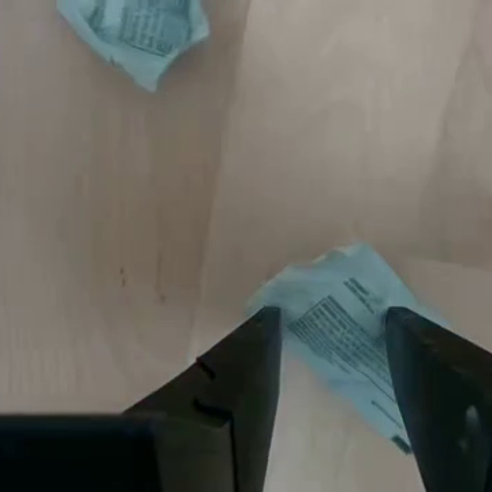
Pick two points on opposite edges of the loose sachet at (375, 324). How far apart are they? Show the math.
Physical span ~ 3.2 cm
Edge pixels: (326, 380), (408, 288)
Span in the image = sqrt((408 - 326)**2 + (380 - 288)**2) = 123 px
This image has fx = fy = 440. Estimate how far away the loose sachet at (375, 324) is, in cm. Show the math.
Depth = focal length * physical span / span in the image = 440 * 3.2 / 123 = 11.4 cm
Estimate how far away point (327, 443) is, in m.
0.122
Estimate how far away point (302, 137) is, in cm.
9.8
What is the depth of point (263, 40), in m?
0.092
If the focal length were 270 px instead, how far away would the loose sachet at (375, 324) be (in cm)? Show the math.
Depth = focal length * physical span / span in the image = 270 * 3.2 / 123 = 7.0 cm
